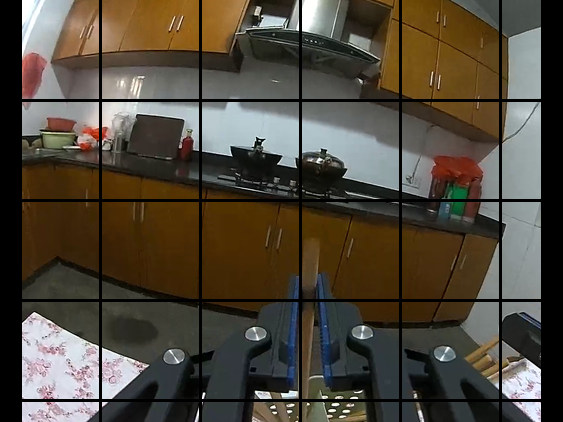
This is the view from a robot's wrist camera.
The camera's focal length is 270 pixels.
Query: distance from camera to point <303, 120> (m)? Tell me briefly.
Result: Maybe 1.76 meters.
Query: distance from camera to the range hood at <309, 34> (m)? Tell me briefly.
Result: 1.21 meters.
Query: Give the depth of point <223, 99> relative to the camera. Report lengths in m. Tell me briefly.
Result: It's roughly 1.72 meters from the lens.
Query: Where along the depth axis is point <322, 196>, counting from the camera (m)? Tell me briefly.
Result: Somewhere near 1.41 meters.
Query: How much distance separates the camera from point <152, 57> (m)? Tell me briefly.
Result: 1.44 meters, roughly.
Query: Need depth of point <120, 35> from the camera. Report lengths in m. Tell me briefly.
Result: I'd estimate 1.24 meters.
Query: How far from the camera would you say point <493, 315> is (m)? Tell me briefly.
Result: Depth: 1.28 meters.
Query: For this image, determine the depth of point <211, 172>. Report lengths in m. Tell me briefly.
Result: 1.51 meters from the camera.
